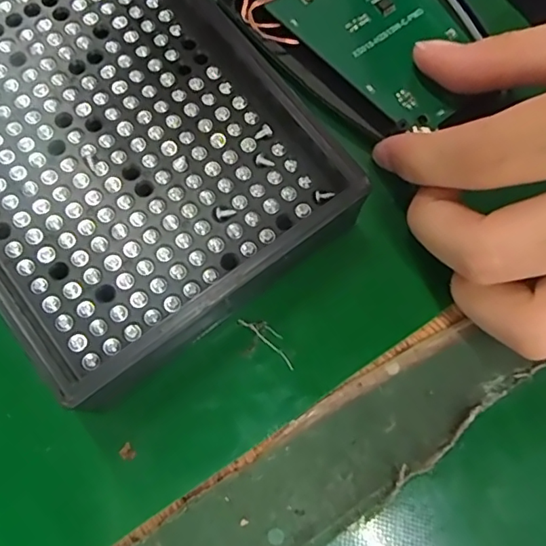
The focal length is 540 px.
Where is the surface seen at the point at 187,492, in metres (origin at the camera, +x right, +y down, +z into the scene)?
(-0.022, 0.056, 0.135)

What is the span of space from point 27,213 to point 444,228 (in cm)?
10.6

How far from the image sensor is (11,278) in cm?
13.3

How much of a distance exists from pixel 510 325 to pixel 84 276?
0.340 feet

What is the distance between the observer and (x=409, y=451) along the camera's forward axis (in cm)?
13.8

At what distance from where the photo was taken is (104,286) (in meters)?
0.134

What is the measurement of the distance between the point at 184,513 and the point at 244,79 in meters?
0.117

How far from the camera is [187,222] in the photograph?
140 mm

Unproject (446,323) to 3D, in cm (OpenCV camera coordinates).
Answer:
(4.9, 1.4, 15.1)

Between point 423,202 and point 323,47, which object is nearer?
point 423,202

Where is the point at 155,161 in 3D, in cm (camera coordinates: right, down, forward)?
(-3.2, -3.0, 14.4)

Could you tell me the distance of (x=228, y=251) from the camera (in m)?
0.137

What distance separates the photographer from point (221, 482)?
135 mm

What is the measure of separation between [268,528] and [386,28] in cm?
14.9

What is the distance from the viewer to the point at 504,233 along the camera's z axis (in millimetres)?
122

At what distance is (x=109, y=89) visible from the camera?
14.9 cm

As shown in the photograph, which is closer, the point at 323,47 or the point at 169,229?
the point at 169,229

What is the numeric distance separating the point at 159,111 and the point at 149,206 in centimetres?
2.9

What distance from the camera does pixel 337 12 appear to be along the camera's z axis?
0.170 metres
